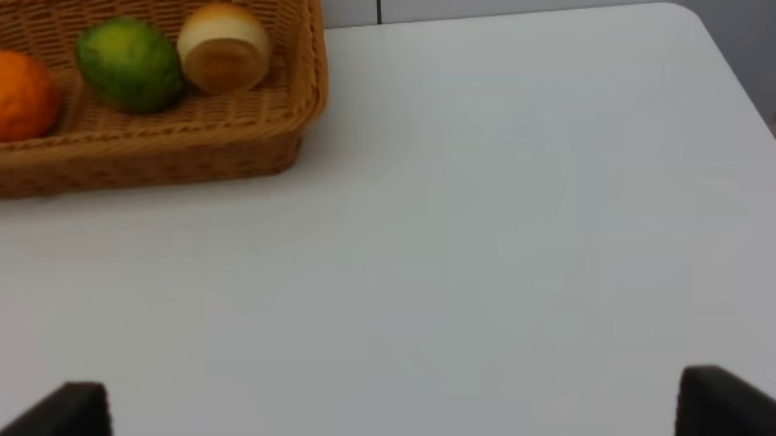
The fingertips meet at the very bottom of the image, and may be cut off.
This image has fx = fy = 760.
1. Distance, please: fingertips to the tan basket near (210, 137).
39.6cm
